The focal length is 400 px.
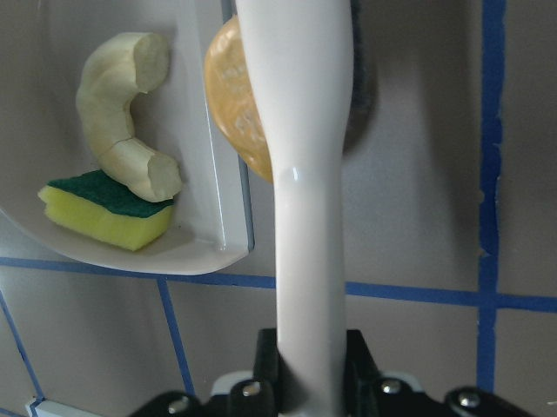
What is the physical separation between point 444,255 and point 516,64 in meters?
0.105

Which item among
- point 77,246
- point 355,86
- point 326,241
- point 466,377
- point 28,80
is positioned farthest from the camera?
point 28,80

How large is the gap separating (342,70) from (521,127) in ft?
0.370

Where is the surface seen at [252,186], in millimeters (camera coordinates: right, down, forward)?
(-18, -15, 266)

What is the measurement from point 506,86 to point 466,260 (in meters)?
0.094

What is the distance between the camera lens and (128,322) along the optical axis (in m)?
0.367

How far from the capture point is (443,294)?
0.788 ft

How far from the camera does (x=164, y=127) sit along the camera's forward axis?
10.96 inches

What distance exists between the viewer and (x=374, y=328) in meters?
0.267

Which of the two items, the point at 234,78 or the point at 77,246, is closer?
the point at 234,78

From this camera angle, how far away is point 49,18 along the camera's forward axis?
28.4 centimetres

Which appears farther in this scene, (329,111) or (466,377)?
(466,377)

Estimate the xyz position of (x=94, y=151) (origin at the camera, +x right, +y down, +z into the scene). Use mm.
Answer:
(-127, -40, 277)

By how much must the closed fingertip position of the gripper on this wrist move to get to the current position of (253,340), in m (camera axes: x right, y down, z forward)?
(-0.032, 0.044, 0.153)

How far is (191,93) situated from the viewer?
0.261 metres

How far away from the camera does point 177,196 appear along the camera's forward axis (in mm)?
294

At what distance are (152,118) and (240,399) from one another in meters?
0.219

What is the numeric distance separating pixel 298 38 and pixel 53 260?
13.63 inches

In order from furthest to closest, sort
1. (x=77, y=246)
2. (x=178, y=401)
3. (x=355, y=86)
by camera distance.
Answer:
(x=77, y=246), (x=355, y=86), (x=178, y=401)

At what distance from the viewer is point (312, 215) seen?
129mm

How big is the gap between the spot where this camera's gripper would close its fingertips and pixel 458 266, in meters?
0.117

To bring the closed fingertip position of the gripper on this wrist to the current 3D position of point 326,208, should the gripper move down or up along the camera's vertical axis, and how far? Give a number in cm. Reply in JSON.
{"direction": "up", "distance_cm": 5.8}

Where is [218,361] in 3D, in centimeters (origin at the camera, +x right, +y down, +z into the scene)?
(-5.1, 12.7, 33.8)

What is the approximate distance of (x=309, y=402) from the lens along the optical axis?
12.7 cm

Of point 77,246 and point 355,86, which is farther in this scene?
point 77,246

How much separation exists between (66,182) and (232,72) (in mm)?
157

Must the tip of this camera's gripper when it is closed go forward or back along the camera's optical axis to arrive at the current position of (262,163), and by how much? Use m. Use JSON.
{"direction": "forward", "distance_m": 0.035}
